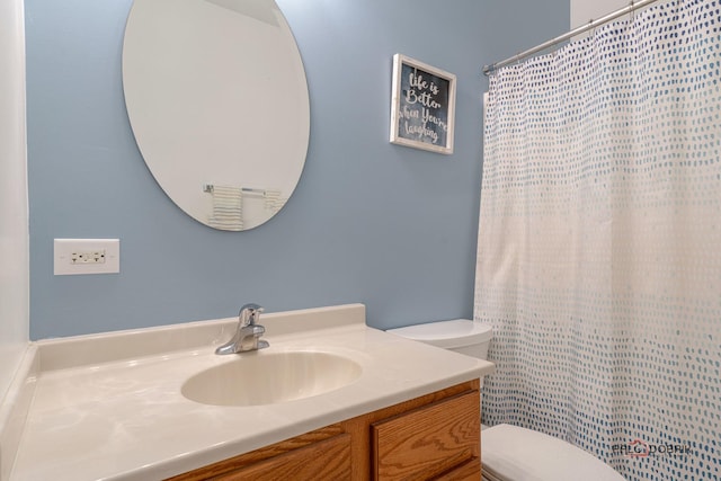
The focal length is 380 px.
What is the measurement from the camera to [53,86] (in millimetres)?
878

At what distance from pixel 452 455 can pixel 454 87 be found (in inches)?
55.4

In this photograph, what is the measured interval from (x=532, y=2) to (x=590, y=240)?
4.61ft

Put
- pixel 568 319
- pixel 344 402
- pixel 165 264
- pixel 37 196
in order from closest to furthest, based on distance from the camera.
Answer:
pixel 344 402 → pixel 37 196 → pixel 165 264 → pixel 568 319

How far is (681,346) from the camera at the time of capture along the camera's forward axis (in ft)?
3.83

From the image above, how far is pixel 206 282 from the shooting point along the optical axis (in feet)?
3.54

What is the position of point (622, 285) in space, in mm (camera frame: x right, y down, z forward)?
(905, 156, 1312)

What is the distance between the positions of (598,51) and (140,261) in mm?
1653

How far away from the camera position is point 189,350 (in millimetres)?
1031

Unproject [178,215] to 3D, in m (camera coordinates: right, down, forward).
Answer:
(-0.50, -0.07, 1.04)

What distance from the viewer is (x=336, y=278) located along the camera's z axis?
52.5 inches

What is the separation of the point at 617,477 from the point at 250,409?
1.08 metres

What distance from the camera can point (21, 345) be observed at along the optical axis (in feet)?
2.57

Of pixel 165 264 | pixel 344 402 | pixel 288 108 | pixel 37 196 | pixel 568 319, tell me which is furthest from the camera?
pixel 568 319

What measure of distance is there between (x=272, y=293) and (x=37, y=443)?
662 mm

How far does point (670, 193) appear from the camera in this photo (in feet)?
3.91

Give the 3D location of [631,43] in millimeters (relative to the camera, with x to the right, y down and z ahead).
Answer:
(923, -671, 1294)

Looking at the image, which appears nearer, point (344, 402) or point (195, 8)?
point (344, 402)

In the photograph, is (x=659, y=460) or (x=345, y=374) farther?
(x=659, y=460)

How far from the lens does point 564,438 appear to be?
1446 mm

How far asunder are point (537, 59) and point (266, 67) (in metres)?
1.13

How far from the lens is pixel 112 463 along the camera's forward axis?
533mm

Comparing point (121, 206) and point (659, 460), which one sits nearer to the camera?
point (121, 206)
